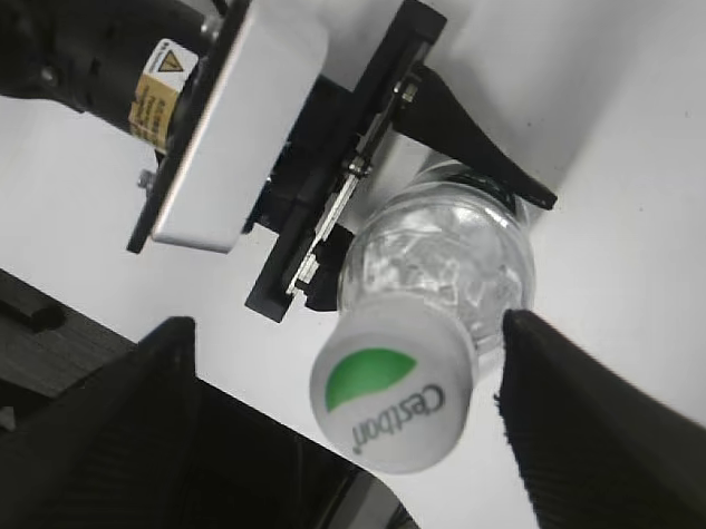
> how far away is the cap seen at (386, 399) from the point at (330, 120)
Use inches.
4.7 in
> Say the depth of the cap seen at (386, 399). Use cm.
10.0 cm
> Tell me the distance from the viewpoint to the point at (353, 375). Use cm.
10.1 cm
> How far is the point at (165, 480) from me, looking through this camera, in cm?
10.5 cm
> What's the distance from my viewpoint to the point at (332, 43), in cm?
25.4 cm
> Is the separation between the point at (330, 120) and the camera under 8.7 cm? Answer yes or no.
no
